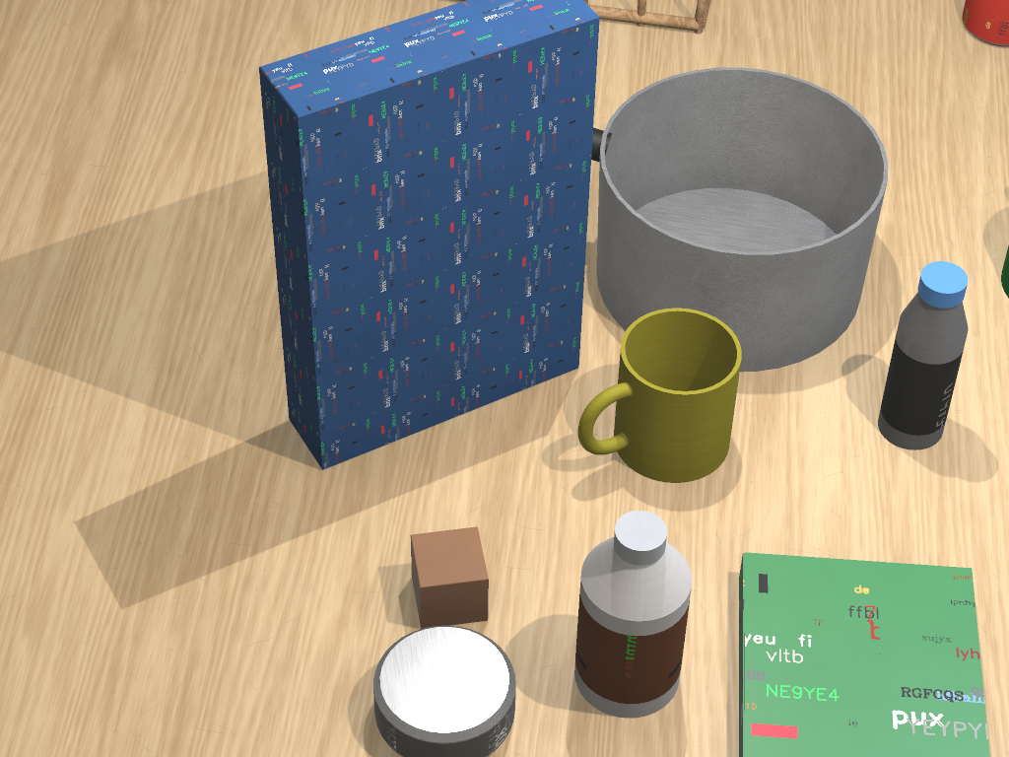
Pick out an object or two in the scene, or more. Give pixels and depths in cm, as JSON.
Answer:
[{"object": "bottle", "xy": [925, 359], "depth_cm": 137.6}, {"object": "can", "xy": [444, 694], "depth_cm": 125.2}]

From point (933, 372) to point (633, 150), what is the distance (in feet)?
0.977

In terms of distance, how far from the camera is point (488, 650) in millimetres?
1275

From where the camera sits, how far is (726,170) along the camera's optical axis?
1.603 m

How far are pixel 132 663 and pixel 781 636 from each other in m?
0.400

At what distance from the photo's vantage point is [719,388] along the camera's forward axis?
136.0 cm

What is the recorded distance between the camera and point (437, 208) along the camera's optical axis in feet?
4.283

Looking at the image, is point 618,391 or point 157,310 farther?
point 157,310

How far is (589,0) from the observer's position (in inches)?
70.27

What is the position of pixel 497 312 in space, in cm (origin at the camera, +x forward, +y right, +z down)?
(140.1, -0.5, -4.3)

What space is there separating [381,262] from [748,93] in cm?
37.5

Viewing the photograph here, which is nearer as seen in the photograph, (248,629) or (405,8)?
(248,629)

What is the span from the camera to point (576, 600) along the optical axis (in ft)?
4.414

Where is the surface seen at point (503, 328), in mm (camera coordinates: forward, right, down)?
(1415, -1, -33)

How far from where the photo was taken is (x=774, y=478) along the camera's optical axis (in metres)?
1.419

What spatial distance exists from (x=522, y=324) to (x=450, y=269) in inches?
3.67

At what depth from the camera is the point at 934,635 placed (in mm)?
1299

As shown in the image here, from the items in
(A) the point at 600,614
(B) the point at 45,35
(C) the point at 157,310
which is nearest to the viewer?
(A) the point at 600,614
